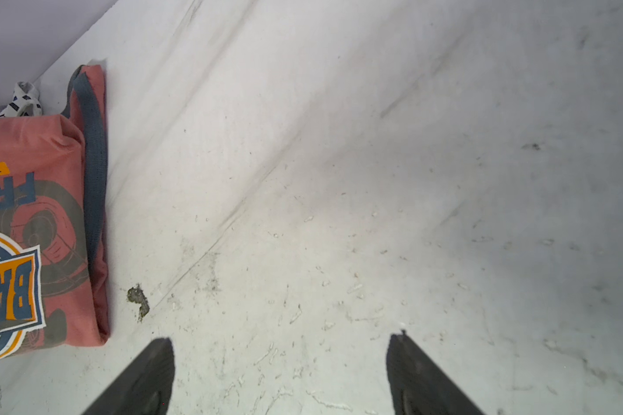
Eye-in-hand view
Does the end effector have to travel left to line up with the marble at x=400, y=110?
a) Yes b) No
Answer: b
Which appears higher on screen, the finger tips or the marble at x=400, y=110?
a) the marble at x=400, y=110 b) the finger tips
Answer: a
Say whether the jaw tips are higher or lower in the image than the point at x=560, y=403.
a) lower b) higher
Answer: b
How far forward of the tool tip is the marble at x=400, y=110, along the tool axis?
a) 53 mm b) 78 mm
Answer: b
